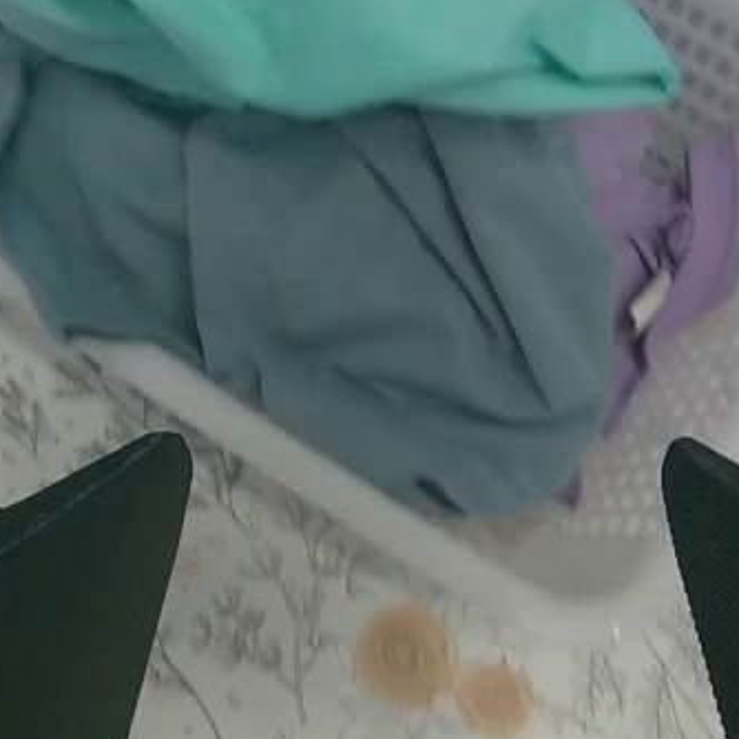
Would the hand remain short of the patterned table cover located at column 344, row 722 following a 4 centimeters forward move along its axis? No
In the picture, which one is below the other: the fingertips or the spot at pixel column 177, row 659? The spot at pixel column 177, row 659
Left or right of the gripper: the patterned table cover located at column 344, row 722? Left
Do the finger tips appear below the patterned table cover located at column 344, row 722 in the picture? No
